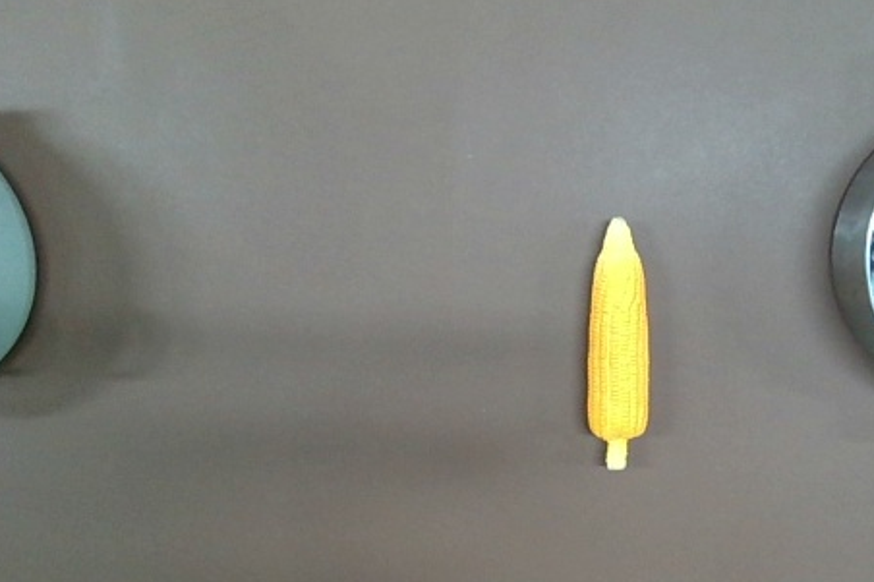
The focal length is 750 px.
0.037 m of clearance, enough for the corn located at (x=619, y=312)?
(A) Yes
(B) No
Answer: (B) No
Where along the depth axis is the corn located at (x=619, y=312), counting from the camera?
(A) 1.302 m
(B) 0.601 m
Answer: (B) 0.601 m
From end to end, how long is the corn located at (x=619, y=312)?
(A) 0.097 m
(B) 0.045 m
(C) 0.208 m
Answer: (C) 0.208 m
